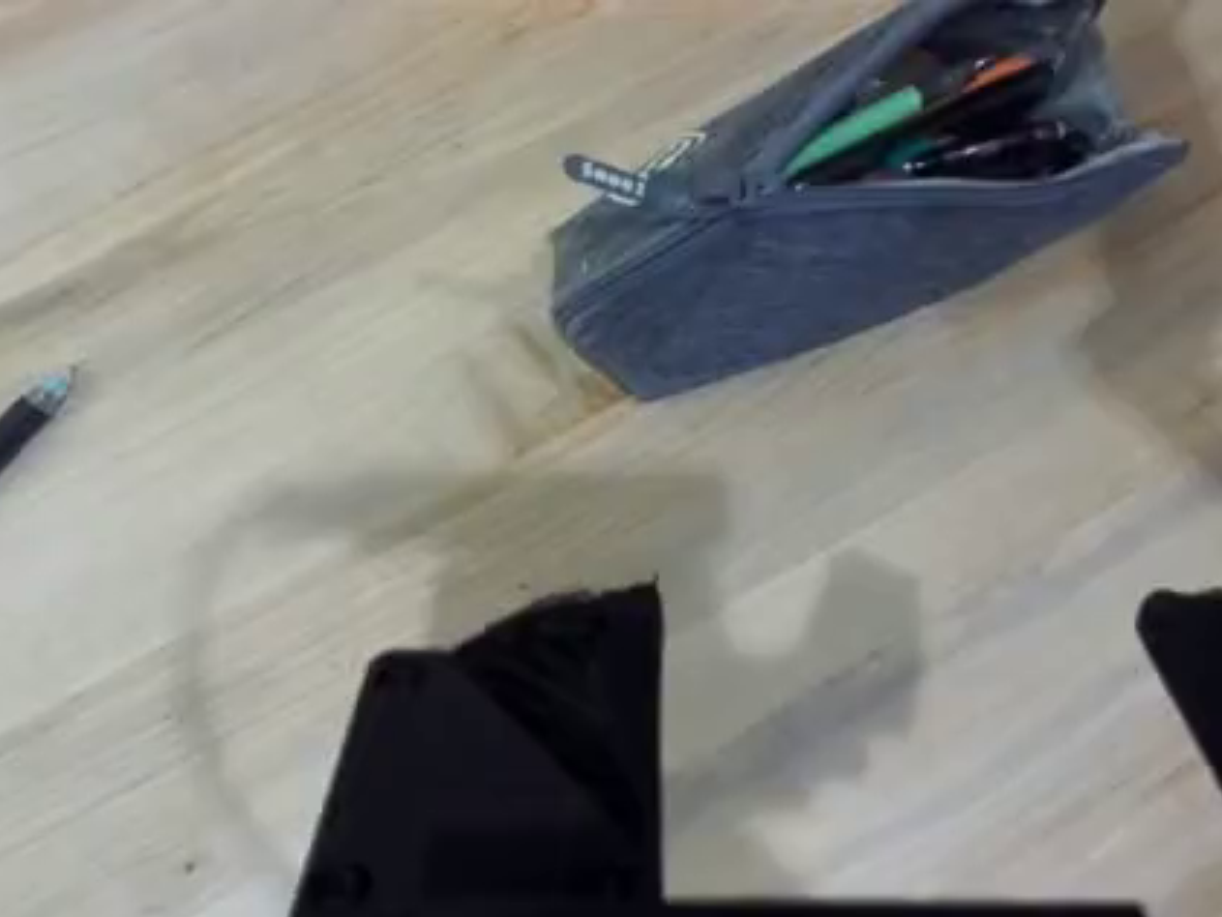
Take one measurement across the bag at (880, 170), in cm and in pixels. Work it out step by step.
True size ≈ 23.7 cm
Endpoints: (555, 320), (1104, 68)
Size in the image = √((1104 − 555)² + (320 − 68)²) = 604 px
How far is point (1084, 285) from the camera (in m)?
0.447
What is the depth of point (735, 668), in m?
0.419
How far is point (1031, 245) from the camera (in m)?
0.372
